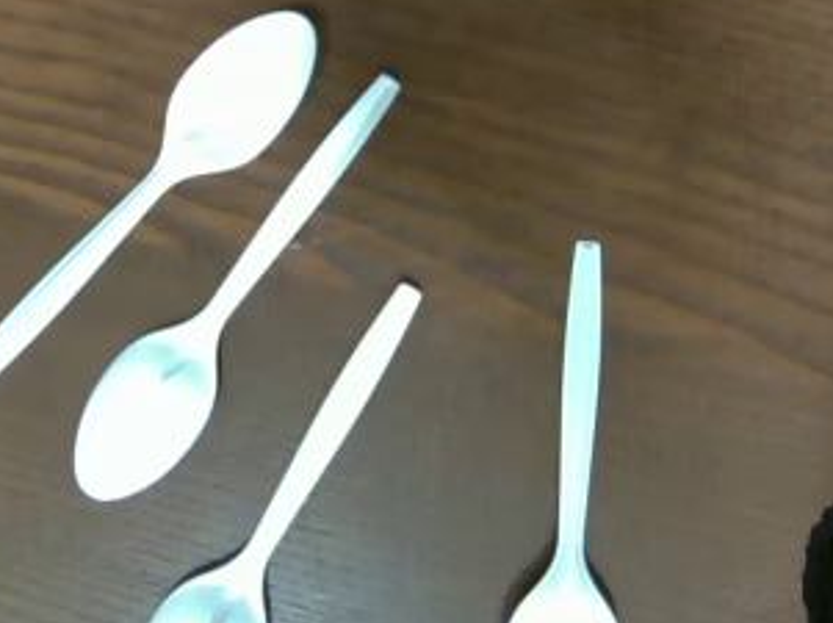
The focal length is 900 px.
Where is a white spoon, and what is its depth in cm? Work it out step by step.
Location: (150, 405)
Edge pixels: (91, 493), (338, 122)
Apparent span = √((338 − 91)² + (493 − 122)²) = 446 px
True span ≈ 14.7 cm
Distance = focal length × true span / apparent span = 900 × 14.7 / 446 = 29.7 cm
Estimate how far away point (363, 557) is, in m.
0.29
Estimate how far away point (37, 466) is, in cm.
29.5
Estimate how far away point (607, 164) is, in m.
0.30
